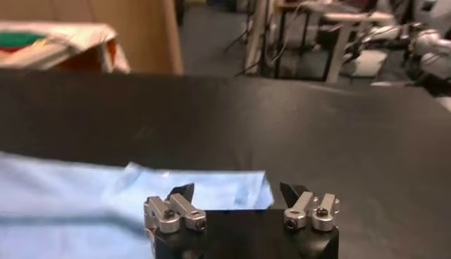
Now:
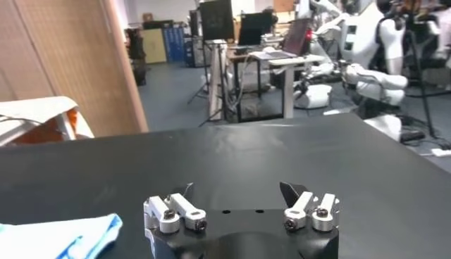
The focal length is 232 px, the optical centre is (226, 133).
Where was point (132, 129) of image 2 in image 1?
[167, 70]
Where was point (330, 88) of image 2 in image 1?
[384, 56]
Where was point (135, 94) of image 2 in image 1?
[174, 33]
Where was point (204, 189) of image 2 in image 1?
[241, 145]
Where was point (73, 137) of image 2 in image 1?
[111, 69]
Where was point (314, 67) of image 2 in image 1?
[375, 29]
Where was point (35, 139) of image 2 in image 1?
[77, 66]
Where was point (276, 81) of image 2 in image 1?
[324, 40]
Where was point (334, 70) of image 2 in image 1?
[399, 34]
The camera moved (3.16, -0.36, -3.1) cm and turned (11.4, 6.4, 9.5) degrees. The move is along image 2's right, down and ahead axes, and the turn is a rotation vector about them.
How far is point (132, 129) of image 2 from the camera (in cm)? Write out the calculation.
Match in image 1: (167, 70)
Lens distortion: small
With the camera's turn undone = (167, 70) rotated by (-11.4, -6.4, -9.5) degrees = (135, 129)
Disparity in x = 135 - 132 = 3 px, too small to triangulate
Depth by eye ≈ 209.9 cm
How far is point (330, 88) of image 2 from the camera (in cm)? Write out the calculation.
Match in image 1: (384, 56)
Lens distortion: small
With the camera's turn undone = (384, 56) rotated by (-11.4, -6.4, -9.5) degrees = (333, 88)
Disparity in x = 333 - 330 = 3 px, too small to triangulate
Depth by eye ≈ 279.0 cm
